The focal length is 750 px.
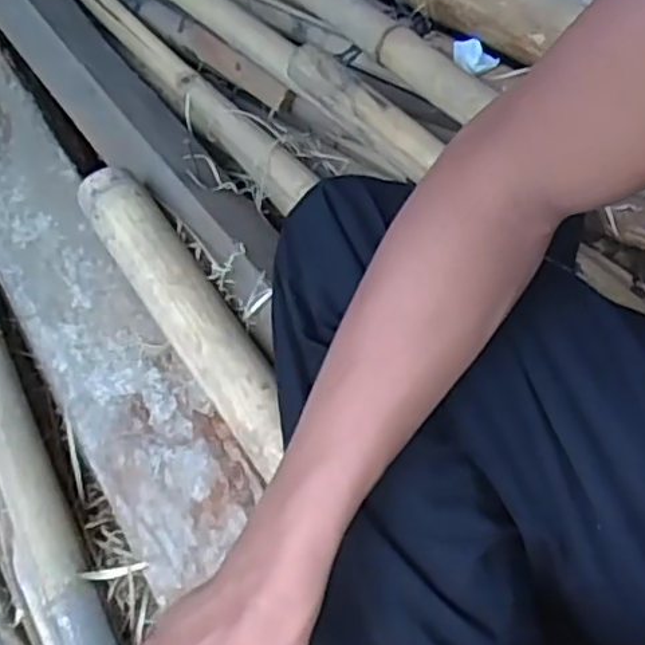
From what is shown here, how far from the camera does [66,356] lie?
26.29 inches

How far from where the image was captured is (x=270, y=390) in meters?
0.56

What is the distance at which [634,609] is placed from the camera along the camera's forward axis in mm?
404

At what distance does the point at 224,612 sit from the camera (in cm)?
37.0

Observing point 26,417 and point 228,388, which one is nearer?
point 228,388

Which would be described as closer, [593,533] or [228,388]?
[593,533]

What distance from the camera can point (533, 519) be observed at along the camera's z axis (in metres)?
0.42

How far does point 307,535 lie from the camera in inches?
14.14

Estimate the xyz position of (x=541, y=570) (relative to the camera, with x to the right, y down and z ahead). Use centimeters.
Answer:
(12.3, 13.7, 43.3)

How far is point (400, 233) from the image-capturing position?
360 mm

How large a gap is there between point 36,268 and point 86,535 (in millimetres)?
238

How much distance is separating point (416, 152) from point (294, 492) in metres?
0.35

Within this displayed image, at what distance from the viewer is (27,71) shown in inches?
30.63

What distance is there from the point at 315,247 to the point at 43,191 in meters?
0.39

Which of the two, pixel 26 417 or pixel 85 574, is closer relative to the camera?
pixel 85 574

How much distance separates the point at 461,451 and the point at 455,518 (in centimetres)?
3.7

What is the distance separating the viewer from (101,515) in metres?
0.66

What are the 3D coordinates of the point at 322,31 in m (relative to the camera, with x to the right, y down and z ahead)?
(-0.001, -0.319, 0.795)

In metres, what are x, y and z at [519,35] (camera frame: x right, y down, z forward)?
(0.179, -0.261, 0.646)

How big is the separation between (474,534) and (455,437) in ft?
0.17

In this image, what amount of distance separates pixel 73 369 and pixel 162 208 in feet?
0.51

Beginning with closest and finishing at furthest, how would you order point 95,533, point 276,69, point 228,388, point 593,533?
1. point 593,533
2. point 228,388
3. point 95,533
4. point 276,69

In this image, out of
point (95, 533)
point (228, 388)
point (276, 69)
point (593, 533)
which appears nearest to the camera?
point (593, 533)
